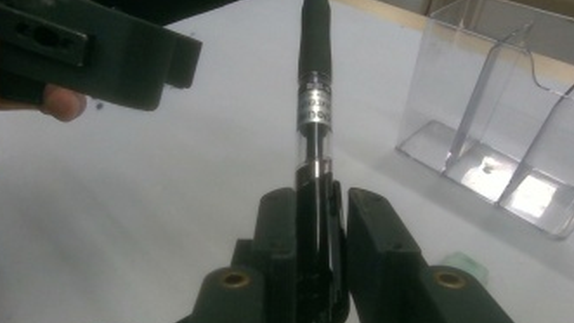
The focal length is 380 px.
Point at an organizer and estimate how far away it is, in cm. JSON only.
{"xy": [529, 118], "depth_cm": 20.6}
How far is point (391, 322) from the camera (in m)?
0.074
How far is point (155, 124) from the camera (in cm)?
31.3
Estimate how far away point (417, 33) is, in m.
0.438
